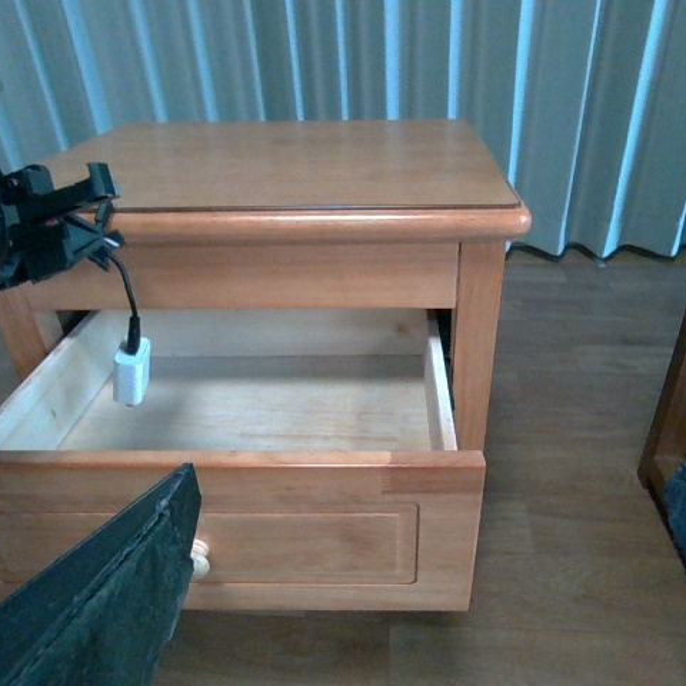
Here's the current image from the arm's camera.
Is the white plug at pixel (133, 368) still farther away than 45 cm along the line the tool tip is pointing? no
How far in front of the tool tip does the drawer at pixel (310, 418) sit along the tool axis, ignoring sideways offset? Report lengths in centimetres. 35
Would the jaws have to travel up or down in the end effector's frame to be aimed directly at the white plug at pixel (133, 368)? down
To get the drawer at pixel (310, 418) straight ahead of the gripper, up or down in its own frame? down
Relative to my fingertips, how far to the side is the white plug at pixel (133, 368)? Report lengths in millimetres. left by 191
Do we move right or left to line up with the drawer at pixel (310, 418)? left
